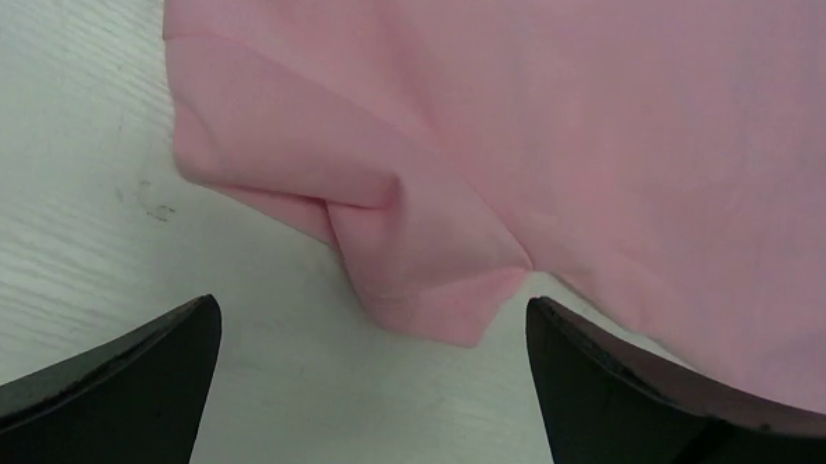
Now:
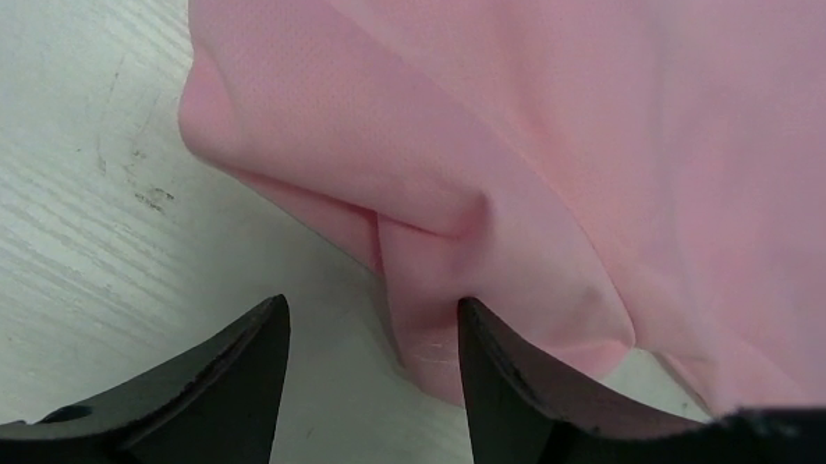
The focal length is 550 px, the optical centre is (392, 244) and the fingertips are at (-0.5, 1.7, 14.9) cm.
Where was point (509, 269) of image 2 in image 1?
[424, 226]
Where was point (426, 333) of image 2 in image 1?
[377, 284]
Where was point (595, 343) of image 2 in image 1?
[501, 271]
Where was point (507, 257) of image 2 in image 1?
[421, 216]
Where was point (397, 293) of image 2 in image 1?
[350, 256]
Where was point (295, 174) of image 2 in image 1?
[264, 182]
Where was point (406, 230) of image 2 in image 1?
[347, 209]
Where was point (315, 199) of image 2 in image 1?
[280, 197]
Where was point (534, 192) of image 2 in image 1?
[432, 173]
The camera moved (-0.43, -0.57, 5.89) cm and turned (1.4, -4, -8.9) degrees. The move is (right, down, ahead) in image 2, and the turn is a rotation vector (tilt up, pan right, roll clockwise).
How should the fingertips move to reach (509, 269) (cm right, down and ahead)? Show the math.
Same point in image 1: (424, 226)
Lens distortion: small
With the camera's turn undone = (424, 226) rotated by (-1.4, 4, 8.9) degrees = (464, 248)
Parallax in x = 464 - 509 = -45 px
Pixels from centre = 464 - 392 = 72 px
Depth = (focal length × move right - pixels from centre × move ahead) / parallax = (550 × (-0.43) - 72 × 5.89) / (-45) = (-236.5 - 424.08) / (-45) = -660.58 / (-45) = 14.7 cm
Right of the camera = (x - centre x) × depth / focal length = (509 - 392) × 14.7 / 550 = 3.1 cm
Down from the camera = (y - centre y) × depth / focal length = (269 - 244) × 14.7 / 550 = 0.7 cm
Offset = (right, down, depth) - fingertips = (3.1, 0.7, 14.7) - (-0.5, 1.7, 14.9) = (3.6, -1.0, -0.2) cm
If I closed now, would that point be between the fingertips? maybe
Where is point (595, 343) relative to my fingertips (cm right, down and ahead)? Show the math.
Same point in image 1: (501, 271)
Lens distortion: small
With the camera's turn undone = (501, 271) rotated by (-1.4, 4, 8.9) degrees = (535, 305)
Parallax in x = 535 - 595 = -60 px
Pixels from centre = 535 - 392 = 143 px
Depth = (focal length × move right - pixels from centre × move ahead) / parallax = (550 × (-0.43) - 143 × 5.89) / (-60) = (-236.5 - 842.27) / (-60) = -1078.77 / (-60) = 18.0 cm
Right of the camera = (x - centre x) × depth / focal length = (595 - 392) × 18.0 / 550 = 6.6 cm
Down from the camera = (y - centre y) × depth / focal length = (343 - 244) × 18.0 / 550 = 3.2 cm
Offset = (right, down, depth) - fingertips = (6.6, 3.2, 18.0) - (-0.5, 1.7, 14.9) = (7.1, 1.5, 3.1) cm
If I closed now, would that point be between the fingertips? no
